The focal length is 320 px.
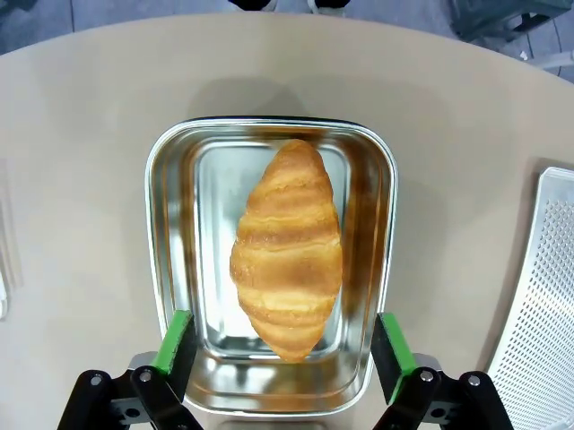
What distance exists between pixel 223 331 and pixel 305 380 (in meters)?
0.07

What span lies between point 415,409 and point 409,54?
204 millimetres

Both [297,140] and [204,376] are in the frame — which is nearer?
[297,140]

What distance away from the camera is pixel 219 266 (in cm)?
22.1

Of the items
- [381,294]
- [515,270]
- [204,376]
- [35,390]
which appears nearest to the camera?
[381,294]

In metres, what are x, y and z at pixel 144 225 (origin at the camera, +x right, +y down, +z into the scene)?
(-0.101, 0.003, 0.214)

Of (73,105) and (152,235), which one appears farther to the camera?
(73,105)

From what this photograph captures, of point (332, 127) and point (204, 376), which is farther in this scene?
point (204, 376)

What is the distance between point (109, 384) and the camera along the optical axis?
0.262 ft

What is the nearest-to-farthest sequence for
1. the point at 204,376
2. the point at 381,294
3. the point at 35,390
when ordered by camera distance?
1. the point at 381,294
2. the point at 204,376
3. the point at 35,390

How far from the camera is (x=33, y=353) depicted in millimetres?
247

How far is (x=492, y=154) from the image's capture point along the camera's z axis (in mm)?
207

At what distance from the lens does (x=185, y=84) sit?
0.19 meters

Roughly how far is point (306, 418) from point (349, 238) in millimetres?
185

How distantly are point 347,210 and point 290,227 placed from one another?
0.179ft

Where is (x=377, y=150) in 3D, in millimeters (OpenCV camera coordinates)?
(44, -35, 156)

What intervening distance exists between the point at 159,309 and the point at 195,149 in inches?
3.89

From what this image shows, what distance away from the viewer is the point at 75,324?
236 mm

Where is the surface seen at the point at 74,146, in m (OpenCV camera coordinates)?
(-0.156, -0.054, 0.197)

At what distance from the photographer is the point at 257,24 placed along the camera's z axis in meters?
0.18

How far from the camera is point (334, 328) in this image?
0.23 m

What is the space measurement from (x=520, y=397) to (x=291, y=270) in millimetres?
359

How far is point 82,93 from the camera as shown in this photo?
0.19 meters
